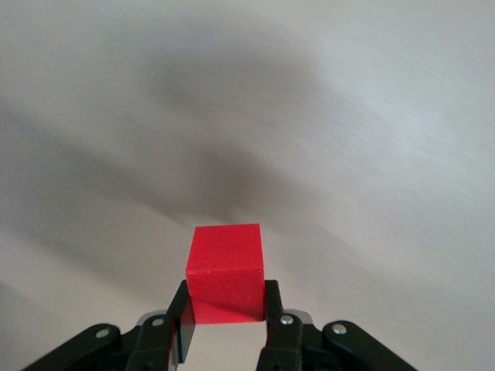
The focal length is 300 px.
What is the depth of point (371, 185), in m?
0.208
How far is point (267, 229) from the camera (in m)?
0.232
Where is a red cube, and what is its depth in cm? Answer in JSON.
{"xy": [224, 270], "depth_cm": 12.8}
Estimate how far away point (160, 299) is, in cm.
27.2
